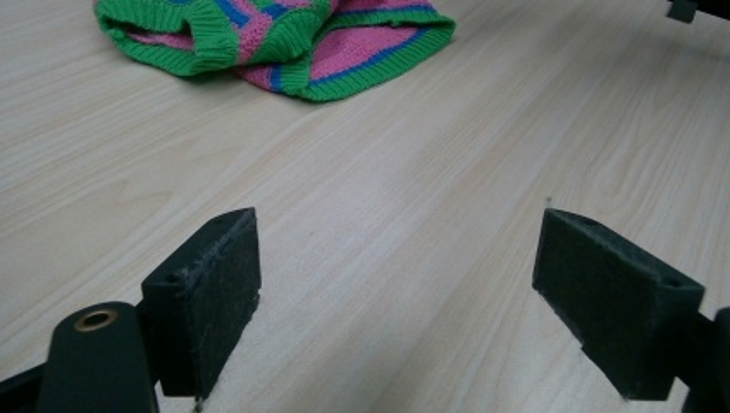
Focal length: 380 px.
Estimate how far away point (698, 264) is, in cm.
17.6
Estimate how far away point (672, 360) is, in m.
0.063
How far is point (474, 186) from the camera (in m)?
0.196
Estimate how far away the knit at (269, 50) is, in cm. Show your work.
Actual size ≈ 21.0 cm
Opposite edges: (123, 50), (438, 50)
Size in the image = 438 - 123 = 315 px
Distance = focal length × actual size / size in the image = 380 × 21.0 / 315 = 25.3 cm
